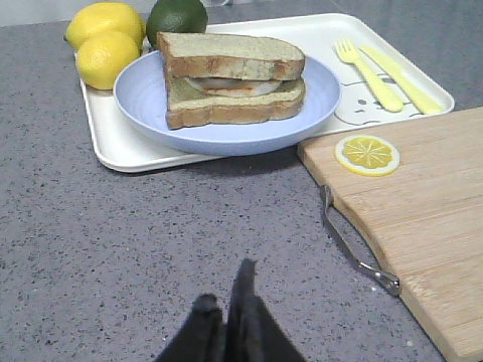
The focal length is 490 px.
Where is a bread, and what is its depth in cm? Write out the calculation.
Location: (248, 57)
Opposite edges: (162, 54), (304, 59)
Apparent span = sqrt((304 - 162)**2 + (59 - 54)**2) = 142 px
True span ~ 13.4 cm
Distance = focal length * true span / apparent span = 490 * 13.4 / 142 = 46.2 cm
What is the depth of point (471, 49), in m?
0.648
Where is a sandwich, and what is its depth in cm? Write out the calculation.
Location: (223, 77)
Opposite edges: (165, 80), (301, 76)
Apparent span = sqrt((301 - 165)**2 + (80 - 76)**2) = 136 px
True span ~ 13.5 cm
Distance = focal length * true span / apparent span = 490 * 13.5 / 136 = 48.6 cm
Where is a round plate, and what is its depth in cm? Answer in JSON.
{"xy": [140, 91], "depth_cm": 52.0}
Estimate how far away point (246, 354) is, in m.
0.094
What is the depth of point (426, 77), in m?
0.566
